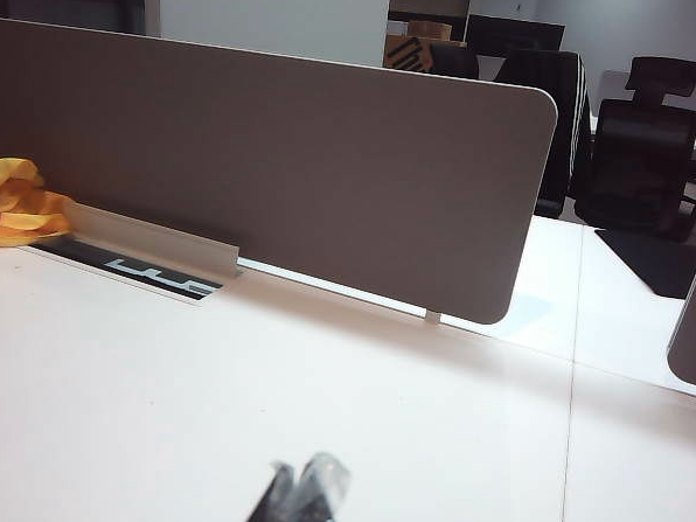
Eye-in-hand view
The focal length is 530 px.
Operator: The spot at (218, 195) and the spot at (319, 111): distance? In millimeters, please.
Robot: 229 millimeters
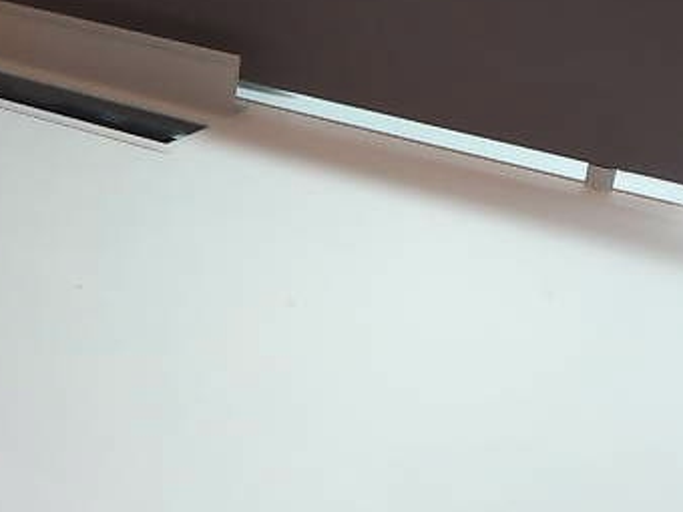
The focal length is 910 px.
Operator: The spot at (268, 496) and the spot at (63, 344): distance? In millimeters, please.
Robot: 155 millimeters
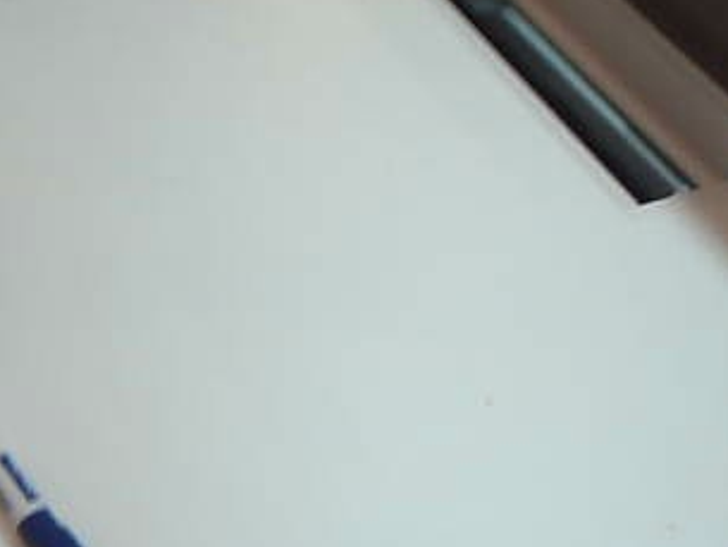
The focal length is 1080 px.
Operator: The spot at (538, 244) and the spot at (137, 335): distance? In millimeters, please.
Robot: 267 millimeters
